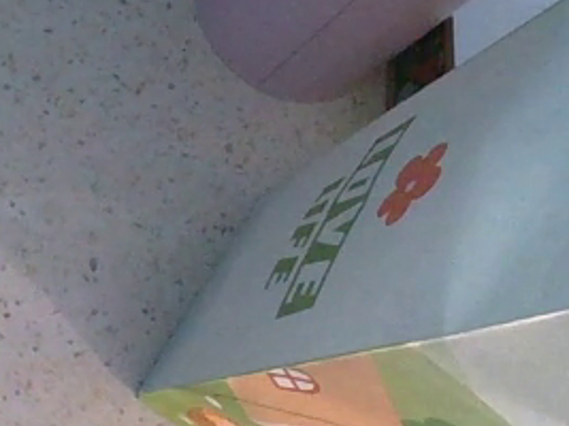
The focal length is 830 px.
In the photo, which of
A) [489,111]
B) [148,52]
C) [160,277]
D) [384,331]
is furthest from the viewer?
[148,52]

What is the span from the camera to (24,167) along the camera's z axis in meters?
0.34

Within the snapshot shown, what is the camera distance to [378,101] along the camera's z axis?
428mm

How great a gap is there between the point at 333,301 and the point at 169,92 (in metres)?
0.19

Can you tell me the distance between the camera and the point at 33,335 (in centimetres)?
32.4

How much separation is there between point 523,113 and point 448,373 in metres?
0.06

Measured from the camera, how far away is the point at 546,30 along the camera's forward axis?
20.9 cm

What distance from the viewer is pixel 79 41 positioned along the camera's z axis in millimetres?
364

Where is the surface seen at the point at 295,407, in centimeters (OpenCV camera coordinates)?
(0.3, 5.6, 24.0)

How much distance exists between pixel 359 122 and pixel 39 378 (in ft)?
0.65

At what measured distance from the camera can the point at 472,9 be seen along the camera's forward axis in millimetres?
428

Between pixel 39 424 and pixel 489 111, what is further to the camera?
pixel 39 424

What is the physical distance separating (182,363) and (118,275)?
0.191 ft

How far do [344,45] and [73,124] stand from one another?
0.396ft

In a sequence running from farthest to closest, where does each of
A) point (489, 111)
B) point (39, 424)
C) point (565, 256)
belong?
point (39, 424), point (489, 111), point (565, 256)

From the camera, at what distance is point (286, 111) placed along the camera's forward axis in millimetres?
402

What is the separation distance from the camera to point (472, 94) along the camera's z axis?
22.6cm

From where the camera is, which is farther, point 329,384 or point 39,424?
point 39,424

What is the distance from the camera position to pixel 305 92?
397 mm

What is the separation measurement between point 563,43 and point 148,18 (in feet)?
0.76

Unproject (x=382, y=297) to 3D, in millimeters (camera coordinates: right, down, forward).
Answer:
(22, 19, 194)

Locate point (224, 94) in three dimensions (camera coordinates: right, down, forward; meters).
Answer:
(-0.029, -0.056, 0.389)

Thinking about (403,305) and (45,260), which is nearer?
(403,305)
